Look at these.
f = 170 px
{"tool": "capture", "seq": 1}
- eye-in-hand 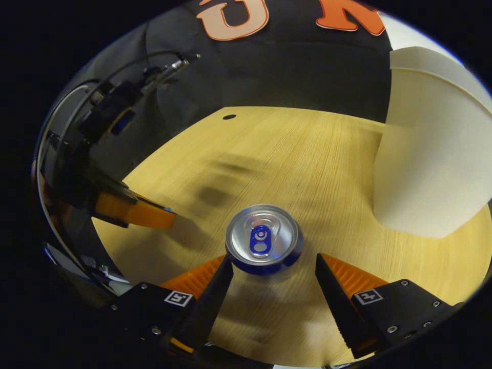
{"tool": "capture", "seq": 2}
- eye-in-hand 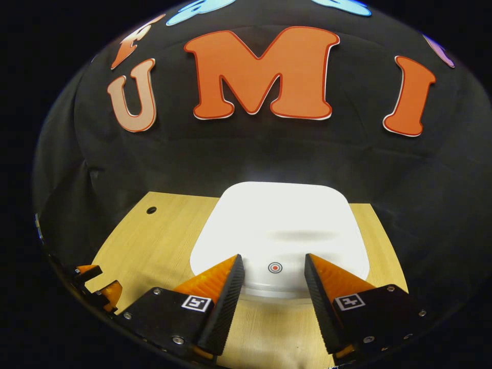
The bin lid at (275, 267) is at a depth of 14.1 centimetres.
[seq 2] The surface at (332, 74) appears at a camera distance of 23.4 centimetres.
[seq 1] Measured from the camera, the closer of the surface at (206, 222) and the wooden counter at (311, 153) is the surface at (206, 222).
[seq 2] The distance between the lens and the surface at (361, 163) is 38.6 centimetres.
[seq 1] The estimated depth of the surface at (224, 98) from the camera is 58.1 centimetres.
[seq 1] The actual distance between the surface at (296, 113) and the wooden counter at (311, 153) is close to 24.5 centimetres.
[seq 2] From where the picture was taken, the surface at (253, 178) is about 52.2 centimetres away.
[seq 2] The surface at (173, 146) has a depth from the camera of 49.0 centimetres.
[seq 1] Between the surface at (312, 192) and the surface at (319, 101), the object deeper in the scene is the surface at (319, 101).
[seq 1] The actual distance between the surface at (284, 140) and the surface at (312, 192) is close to 17.5 centimetres.
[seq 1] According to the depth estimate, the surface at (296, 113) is 46.3 centimetres from the camera.
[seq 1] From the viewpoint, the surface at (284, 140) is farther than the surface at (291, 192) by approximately 10.5 centimetres.
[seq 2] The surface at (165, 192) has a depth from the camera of 73.4 centimetres.
